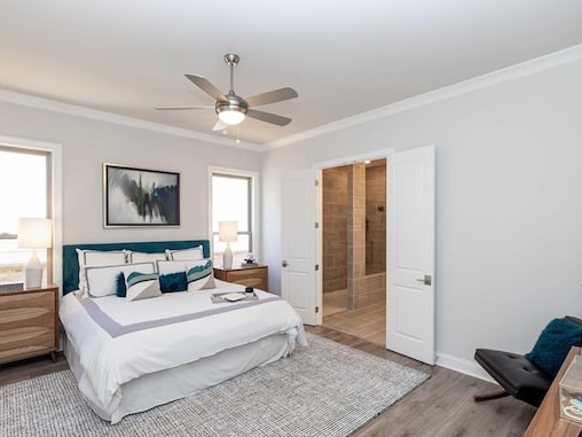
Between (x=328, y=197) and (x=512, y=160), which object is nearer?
(x=512, y=160)

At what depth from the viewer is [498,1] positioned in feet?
6.91

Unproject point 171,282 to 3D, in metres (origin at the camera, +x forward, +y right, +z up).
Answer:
(3.60, -1.37, -0.74)

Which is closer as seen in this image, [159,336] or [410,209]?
[159,336]

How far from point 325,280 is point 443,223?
346 centimetres

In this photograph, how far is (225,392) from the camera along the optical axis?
2.74m

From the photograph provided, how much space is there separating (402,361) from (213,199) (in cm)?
353

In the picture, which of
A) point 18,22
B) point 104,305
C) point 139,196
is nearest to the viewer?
point 18,22

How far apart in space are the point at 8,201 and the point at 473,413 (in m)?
4.94

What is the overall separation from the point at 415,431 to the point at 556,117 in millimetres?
2761

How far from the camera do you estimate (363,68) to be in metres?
2.95

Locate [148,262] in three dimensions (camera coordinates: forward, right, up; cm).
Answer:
(387, -175, -54)

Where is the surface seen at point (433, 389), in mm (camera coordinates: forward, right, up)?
(2902, 1283, -1546)

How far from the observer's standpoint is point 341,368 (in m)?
3.25

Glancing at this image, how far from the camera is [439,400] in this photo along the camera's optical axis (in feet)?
8.89

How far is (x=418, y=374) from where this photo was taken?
316cm

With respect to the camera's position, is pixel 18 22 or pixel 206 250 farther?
pixel 206 250

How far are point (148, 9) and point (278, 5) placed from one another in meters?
0.86

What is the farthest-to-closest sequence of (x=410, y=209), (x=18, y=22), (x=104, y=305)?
(x=410, y=209)
(x=104, y=305)
(x=18, y=22)

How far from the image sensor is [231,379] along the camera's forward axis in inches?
117

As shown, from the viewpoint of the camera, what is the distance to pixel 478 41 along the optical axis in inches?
101

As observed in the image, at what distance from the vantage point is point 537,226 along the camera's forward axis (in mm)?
2860

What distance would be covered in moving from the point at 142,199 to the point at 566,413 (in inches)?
176
